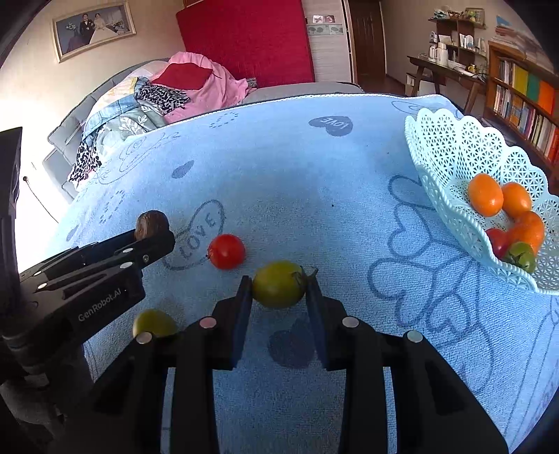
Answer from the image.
1. Is the green tomato seen at (278, 284) narrow enough to fit in the gripper, which opens to 1 centimeter?
(a) Yes
(b) No
(b)
2. Down or up in the picture: which way must the pale blue lattice basket seen at (451, 150) go to end up at the red tomato seen at (226, 249)?
(a) down
(b) up
(a)
3. Which 3D move takes the green tomato seen at (278, 284) to the red tomato seen at (226, 249), stated as camera left/right, up/down and forward/back distances?
(a) left: 4 centimeters, up: 1 centimeter and forward: 4 centimeters
(b) right: 4 centimeters, up: 1 centimeter and forward: 4 centimeters
(a)
